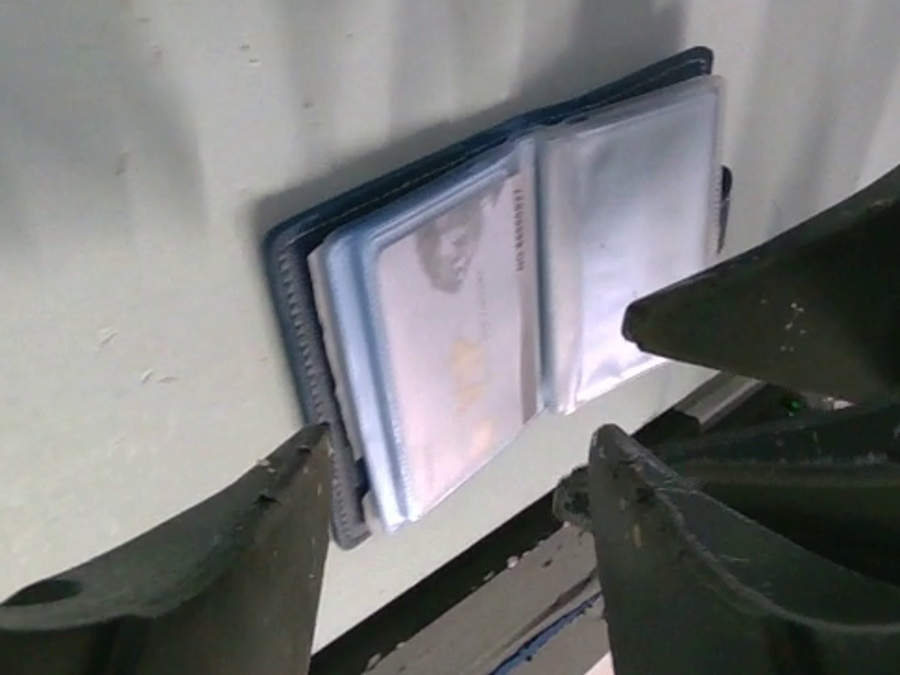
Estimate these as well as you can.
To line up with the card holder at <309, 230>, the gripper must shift left.
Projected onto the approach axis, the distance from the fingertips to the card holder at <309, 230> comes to 4.9 cm.
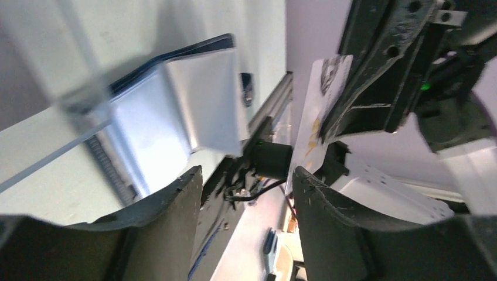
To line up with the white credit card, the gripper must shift right.
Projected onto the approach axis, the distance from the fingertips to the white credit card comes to 4.1 cm.
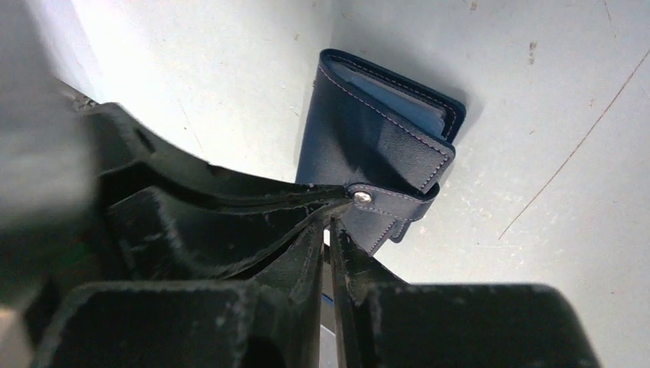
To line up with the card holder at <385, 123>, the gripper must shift right.
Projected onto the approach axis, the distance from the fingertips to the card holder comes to 3.5 cm.
